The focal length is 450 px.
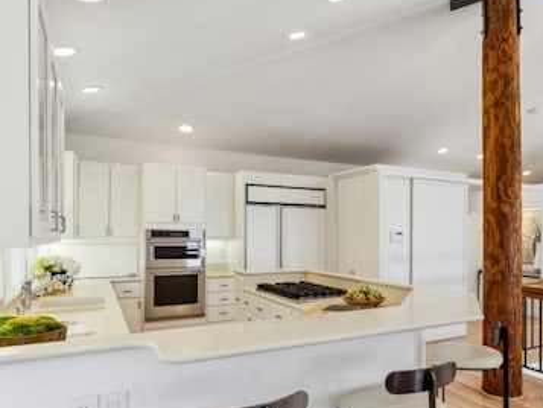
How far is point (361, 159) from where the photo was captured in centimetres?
693

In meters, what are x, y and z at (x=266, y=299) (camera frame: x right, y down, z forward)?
(-0.02, 0.89, 4.20)

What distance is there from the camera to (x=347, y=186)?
19.4 feet

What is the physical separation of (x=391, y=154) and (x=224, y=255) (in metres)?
2.90

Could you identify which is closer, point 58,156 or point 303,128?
point 58,156

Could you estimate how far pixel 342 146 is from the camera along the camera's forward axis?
641cm

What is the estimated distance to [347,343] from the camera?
190 centimetres

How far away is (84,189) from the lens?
17.7 ft

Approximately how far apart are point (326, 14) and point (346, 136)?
2898 millimetres

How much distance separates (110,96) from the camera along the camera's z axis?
14.6ft

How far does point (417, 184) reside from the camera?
5417mm

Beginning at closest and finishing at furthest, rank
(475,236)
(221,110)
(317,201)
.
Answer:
(221,110), (317,201), (475,236)

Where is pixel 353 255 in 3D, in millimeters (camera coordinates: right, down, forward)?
(1087, 665, 5675)

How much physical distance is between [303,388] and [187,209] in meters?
4.04

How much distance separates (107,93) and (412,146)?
4.12 metres

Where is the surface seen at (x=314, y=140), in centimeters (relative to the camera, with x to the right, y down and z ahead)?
(62, -85, 613)

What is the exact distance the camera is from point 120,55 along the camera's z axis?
3.46m

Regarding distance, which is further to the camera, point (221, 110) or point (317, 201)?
point (317, 201)

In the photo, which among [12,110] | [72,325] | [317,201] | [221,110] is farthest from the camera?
[317,201]

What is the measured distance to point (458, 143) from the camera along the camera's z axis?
650 cm

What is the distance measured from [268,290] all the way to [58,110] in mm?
2560

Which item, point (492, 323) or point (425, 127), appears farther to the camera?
point (425, 127)

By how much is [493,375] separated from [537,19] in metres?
3.23
